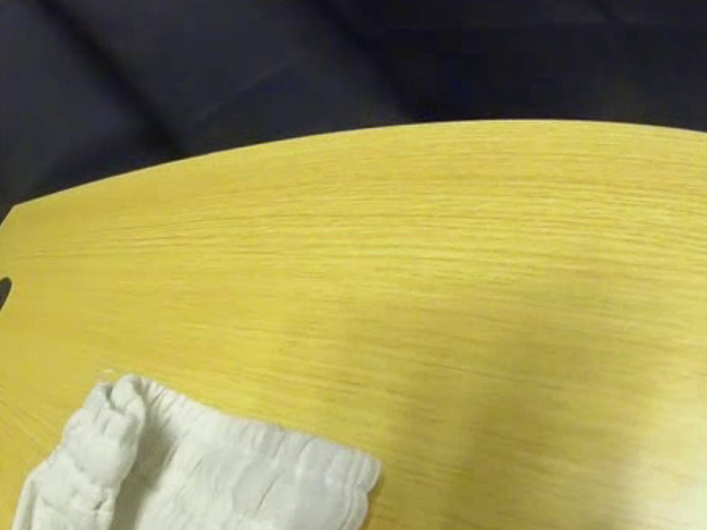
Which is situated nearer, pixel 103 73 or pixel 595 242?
pixel 595 242

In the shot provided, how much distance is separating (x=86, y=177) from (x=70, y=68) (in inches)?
6.66

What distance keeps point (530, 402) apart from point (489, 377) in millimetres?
15

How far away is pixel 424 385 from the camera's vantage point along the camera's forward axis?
149 millimetres

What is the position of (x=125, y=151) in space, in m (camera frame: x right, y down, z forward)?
(-0.274, -0.178, 0.593)

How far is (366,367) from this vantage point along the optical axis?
16.2cm

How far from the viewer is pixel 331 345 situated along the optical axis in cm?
17.4

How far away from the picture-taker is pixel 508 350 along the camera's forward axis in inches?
5.72

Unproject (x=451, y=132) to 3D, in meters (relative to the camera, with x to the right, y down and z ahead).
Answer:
(0.046, -0.067, 0.218)

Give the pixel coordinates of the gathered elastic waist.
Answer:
[231, 473]

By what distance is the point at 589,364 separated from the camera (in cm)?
13.3

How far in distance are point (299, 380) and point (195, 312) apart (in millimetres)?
74

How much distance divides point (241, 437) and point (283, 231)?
0.346 ft

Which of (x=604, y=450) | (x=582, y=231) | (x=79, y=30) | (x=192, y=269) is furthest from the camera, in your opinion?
(x=79, y=30)

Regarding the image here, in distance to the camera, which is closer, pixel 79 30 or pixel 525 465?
pixel 525 465

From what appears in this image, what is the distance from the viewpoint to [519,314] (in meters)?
0.152

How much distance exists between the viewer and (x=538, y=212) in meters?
0.172

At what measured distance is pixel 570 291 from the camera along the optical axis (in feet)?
0.490
